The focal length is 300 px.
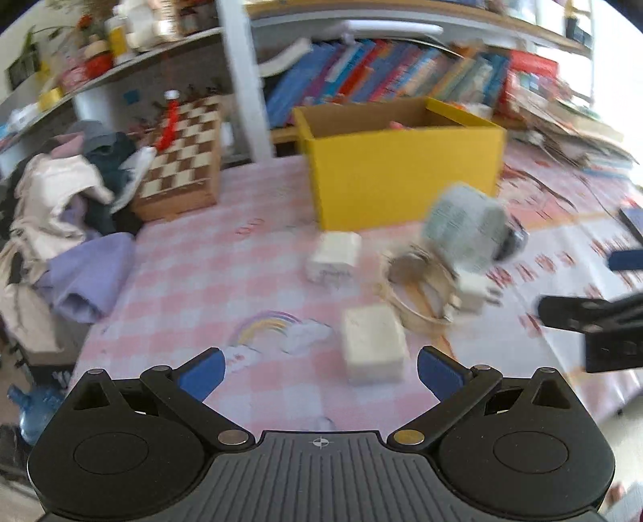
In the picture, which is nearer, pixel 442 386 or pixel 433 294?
pixel 442 386

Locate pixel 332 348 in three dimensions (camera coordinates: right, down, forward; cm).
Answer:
(0.8, 5.8, 23.7)

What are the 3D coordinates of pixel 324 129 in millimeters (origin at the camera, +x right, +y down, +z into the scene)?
(4, -245, 456)

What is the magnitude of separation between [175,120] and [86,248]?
12.75 inches

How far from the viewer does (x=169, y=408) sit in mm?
68

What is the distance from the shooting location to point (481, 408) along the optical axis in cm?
7.1

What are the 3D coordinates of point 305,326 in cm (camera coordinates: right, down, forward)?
(-1.5, 4.3, 25.8)

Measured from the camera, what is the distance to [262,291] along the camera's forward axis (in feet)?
0.970

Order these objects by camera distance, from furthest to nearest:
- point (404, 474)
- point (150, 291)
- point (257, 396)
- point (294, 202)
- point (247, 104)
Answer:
point (247, 104) → point (294, 202) → point (150, 291) → point (257, 396) → point (404, 474)

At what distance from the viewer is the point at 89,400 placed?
0.218ft

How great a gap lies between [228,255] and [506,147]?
641mm

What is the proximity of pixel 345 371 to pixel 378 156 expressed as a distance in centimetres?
21.2

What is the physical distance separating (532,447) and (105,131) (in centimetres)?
68.7

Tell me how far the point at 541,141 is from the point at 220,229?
791mm

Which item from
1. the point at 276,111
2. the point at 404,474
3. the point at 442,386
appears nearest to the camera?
the point at 404,474

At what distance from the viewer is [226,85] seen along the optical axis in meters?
0.624

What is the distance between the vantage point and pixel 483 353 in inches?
8.36

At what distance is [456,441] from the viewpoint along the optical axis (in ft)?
0.181

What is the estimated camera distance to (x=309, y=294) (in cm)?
28.6

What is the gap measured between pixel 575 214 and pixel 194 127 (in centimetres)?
68.1

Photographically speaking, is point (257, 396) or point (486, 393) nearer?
point (486, 393)

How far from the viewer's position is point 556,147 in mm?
496

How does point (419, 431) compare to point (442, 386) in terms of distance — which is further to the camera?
point (442, 386)
